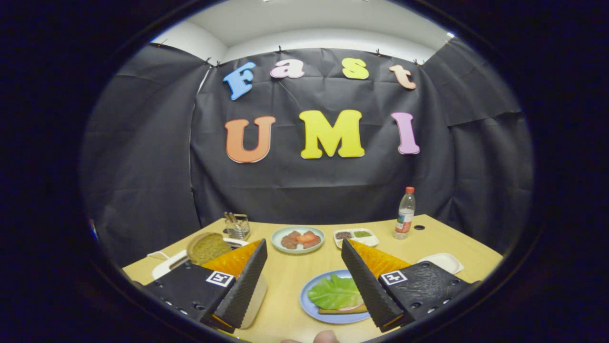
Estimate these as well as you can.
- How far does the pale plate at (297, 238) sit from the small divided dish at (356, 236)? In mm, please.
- ~227 mm
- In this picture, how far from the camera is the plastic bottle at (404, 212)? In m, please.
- ~0.466 m
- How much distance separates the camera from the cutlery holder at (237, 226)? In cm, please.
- ~49.5 cm
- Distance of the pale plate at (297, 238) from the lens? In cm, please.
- ~53.0 cm
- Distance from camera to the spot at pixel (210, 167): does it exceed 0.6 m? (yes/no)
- yes
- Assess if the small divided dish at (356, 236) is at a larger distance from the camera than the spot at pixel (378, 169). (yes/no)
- no
